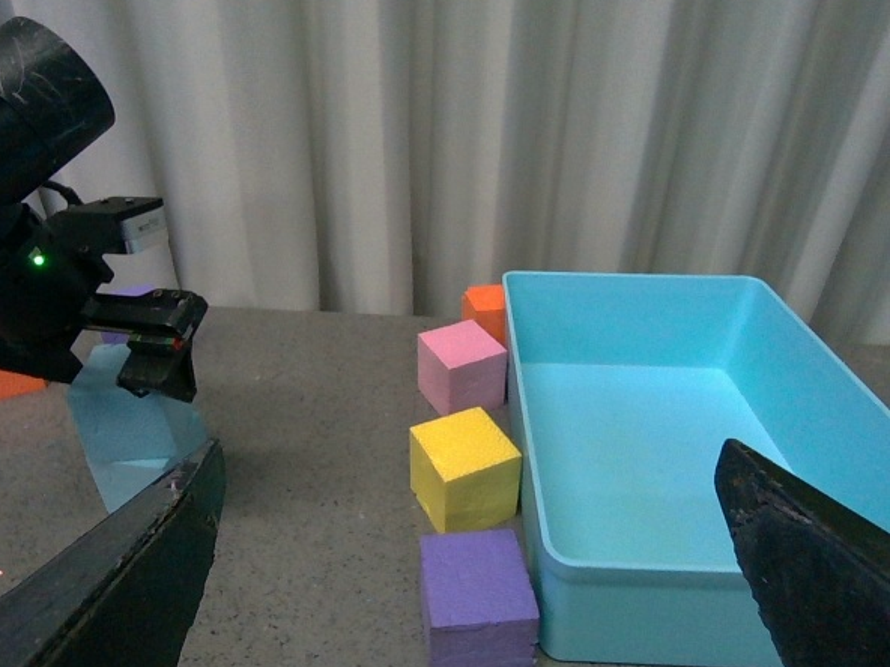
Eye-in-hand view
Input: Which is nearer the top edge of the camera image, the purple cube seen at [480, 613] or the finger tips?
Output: The finger tips are closer to the top edge than the purple cube seen at [480, 613].
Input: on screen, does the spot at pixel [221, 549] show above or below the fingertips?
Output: In the picture, the spot at pixel [221, 549] is below the fingertips.
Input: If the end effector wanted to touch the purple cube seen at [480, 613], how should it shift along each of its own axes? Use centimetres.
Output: It's 2.8 centimetres to the right, 21.5 centimetres down and 11.5 centimetres forward.
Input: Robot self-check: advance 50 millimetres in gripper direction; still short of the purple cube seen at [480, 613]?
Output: Yes
